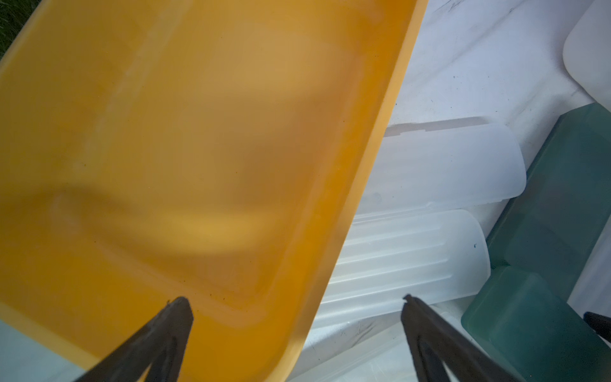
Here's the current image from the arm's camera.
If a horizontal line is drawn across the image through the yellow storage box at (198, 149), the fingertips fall below it.
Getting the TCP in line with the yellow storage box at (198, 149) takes 9.9 cm to the left and 2.5 cm up.
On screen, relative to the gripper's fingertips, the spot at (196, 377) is lower.
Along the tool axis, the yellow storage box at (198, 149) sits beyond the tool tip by 14.1 cm.
